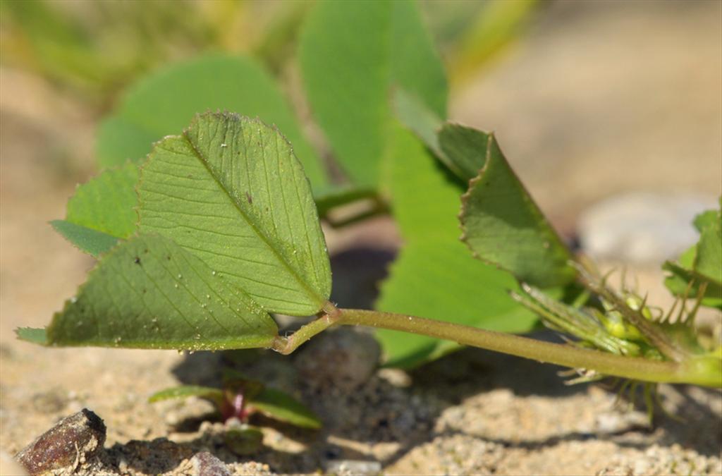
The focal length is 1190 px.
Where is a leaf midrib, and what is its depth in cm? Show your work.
Pixel: (251, 222)
Endpoints: (180, 136), (321, 306)
Size in the image = sqrt((321 - 180)^2 + (306 - 136)^2) = 221 px
Physical size: about 1.0 cm
Depth = focal length * physical size / size in the image = 1190 * 1.0 / 221 = 5.4 cm
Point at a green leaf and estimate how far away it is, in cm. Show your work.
Pixel: (437, 261)
Endpoints: (402, 129), (456, 346)
Size in the image = sqrt((456 - 402)^2 + (346 - 129)^2) = 224 px
Physical size: about 1.3 cm
Depth = focal length * physical size / size in the image = 1190 * 1.3 / 224 = 6.9 cm
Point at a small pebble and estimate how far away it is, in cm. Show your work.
Pixel: (640, 228)
Endpoints: (579, 236), (716, 206)
Size in the image = sqrt((716 - 579)^2 + (236 - 206)^2) = 140 px
Physical size: about 1.1 cm
Depth = focal length * physical size / size in the image = 1190 * 1.1 / 140 = 9.3 cm
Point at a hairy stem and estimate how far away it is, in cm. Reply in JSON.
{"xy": [633, 318], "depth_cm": 5.9}
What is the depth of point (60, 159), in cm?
11.3
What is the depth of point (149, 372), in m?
0.073
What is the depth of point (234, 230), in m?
0.056
